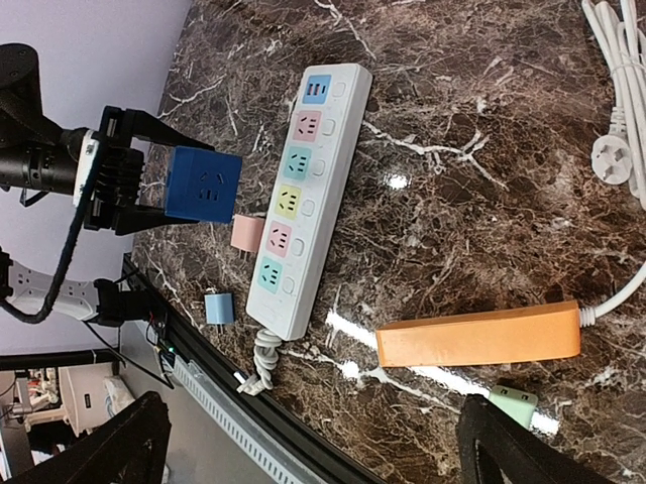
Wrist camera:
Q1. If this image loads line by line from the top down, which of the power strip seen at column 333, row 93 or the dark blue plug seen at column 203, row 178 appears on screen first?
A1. the power strip

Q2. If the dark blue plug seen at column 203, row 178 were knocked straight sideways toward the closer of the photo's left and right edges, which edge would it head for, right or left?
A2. left

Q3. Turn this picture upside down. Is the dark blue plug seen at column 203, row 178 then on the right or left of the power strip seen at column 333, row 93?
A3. right

